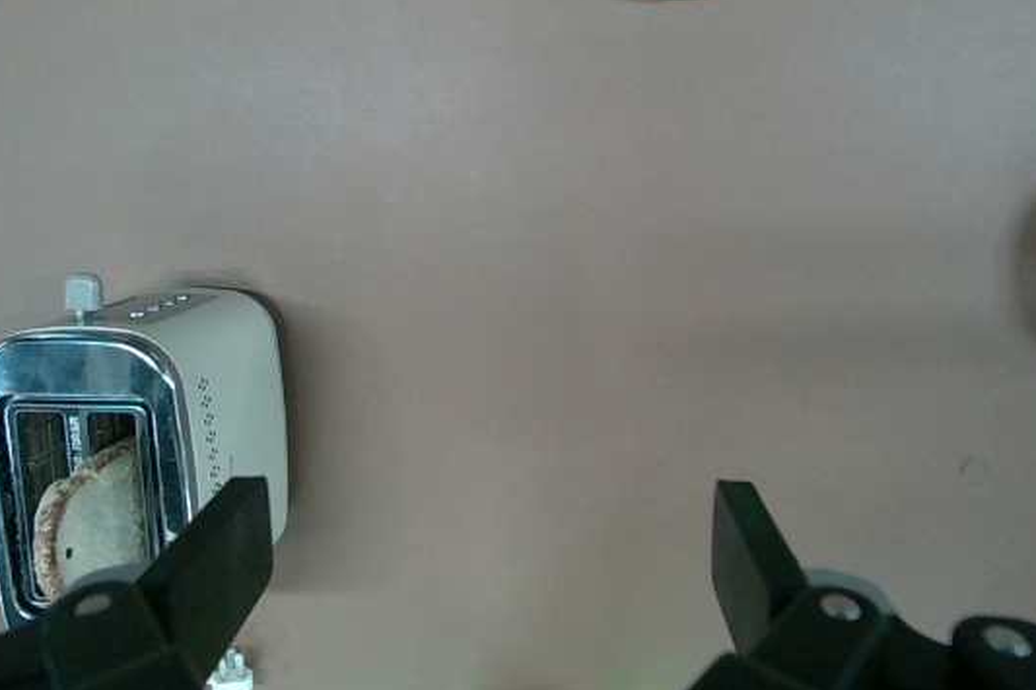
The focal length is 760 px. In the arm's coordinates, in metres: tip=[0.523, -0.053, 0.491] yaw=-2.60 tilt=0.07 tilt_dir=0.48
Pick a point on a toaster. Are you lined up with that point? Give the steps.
Toaster: pixel (172, 374)
Where the gripper would land: (568, 265)
Error right in the picture ≈ -0.266 m
Error up in the picture ≈ -0.054 m
Picture right, in the arm's axes = (cos(yaw), sin(yaw)) = (cos(-2.60), sin(-2.60)) = (-0.857, -0.516)
Picture up, in the arm's axes = (-sin(yaw), cos(yaw)) = (0.516, -0.857)
Move = error right * picture right + error up * picture up = -0.266 * (-0.857, -0.516) + (-0.054) * (0.516, -0.857) = (0.200, 0.184) m
New position = tip + move = (0.523, -0.053) + (0.200, 0.184) = (0.723, 0.131) m
Distance to move = sqrt(0.200^2 + 0.184^2) = 0.272 m
Lined up (within 0.02 m)? 0.272 >= 0.02, so no
